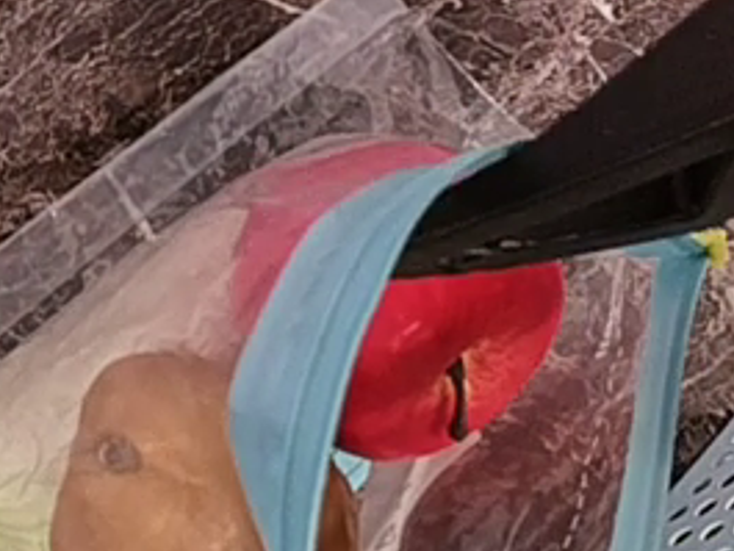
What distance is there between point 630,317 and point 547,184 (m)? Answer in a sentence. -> In the real scene, point 630,317 and point 547,184 are separated by 0.239 metres, point to point.
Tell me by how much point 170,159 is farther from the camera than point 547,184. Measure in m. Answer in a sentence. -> With point 547,184 set to zero depth, point 170,159 sits at 0.173 metres.
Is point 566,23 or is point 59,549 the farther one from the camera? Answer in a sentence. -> Measured from the camera, the farther of point 566,23 and point 59,549 is point 566,23.
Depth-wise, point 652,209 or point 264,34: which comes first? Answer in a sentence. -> Looking at point 652,209 and point 264,34, the camera sits closer to point 652,209.
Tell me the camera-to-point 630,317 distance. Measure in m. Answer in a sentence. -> The camera sees point 630,317 at a depth of 0.353 metres.
